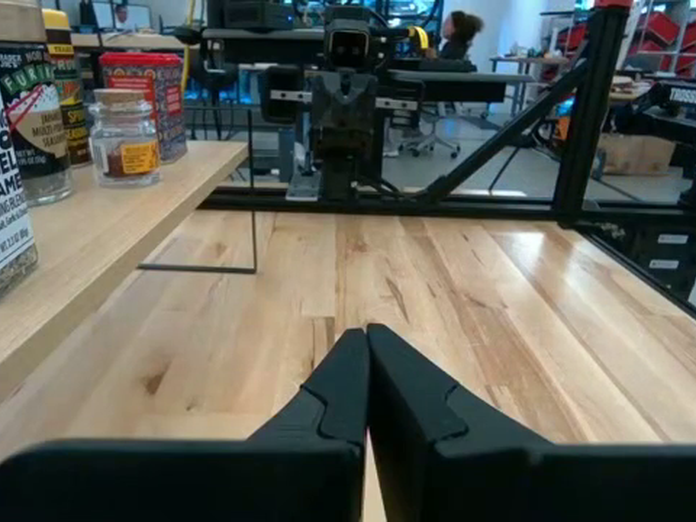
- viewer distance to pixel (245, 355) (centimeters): 41
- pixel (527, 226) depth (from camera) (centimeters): 79
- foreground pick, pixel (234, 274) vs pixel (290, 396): pixel (290, 396)
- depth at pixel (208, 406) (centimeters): 35
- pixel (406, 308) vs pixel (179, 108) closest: pixel (179, 108)
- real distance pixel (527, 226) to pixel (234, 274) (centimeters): 49
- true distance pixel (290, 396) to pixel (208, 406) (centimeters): 6
